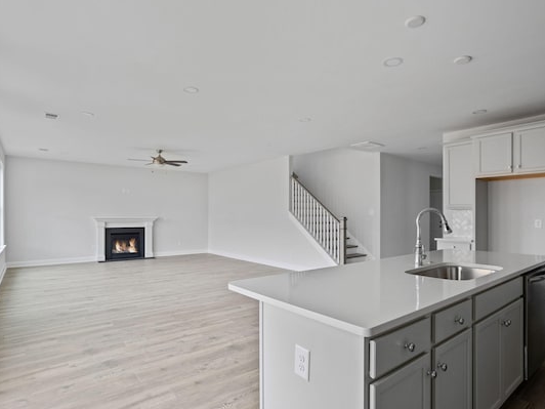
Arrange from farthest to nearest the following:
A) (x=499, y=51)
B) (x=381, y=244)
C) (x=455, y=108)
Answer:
(x=381, y=244)
(x=455, y=108)
(x=499, y=51)

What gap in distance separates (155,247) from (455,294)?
9503 millimetres

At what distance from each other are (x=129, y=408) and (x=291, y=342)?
54.7 inches

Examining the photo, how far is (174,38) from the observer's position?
8.47 ft

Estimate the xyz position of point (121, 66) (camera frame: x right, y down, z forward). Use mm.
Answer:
(-1335, -1226, 3104)

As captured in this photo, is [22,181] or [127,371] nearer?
[127,371]

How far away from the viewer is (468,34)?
2.37m

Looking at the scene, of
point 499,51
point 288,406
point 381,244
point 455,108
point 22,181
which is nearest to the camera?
point 288,406

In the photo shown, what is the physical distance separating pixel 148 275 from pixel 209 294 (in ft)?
7.82

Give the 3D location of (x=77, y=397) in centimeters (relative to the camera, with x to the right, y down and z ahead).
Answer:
(-132, 131, 236)

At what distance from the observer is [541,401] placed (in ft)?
6.99

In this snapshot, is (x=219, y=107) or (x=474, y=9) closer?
(x=474, y=9)

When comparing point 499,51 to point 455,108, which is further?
point 455,108

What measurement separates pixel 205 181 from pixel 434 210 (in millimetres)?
9180

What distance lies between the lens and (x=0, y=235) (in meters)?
7.13

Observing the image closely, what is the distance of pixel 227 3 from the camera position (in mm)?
2132

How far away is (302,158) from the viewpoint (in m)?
8.78

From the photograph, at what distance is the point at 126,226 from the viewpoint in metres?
9.54

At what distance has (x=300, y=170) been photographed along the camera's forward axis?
29.1 feet

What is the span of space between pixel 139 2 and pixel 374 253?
6.21 meters

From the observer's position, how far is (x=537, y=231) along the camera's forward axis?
443 cm

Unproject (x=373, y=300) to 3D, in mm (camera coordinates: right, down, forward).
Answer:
(450, 429, 1480)

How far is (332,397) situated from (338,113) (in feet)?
12.0
